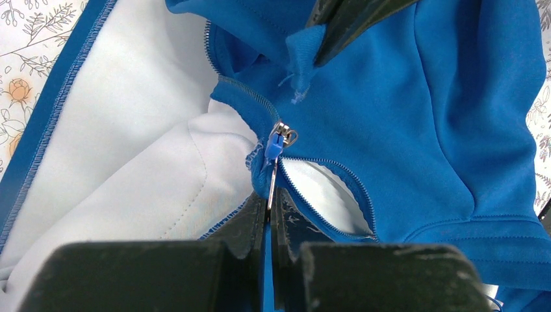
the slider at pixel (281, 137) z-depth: 113 millimeters.
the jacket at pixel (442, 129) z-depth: 300 millimeters.
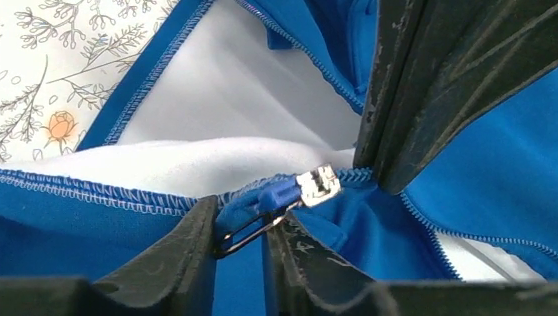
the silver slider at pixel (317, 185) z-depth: 113 millimeters.
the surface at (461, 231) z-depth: 259 millimeters.
